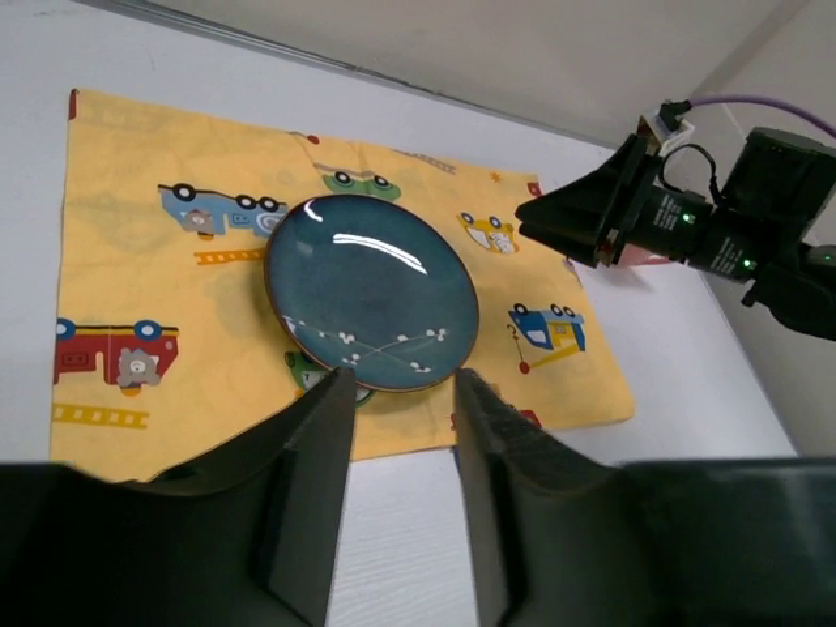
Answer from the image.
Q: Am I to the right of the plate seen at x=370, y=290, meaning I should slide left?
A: yep
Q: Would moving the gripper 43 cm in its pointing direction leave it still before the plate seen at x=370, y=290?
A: nope
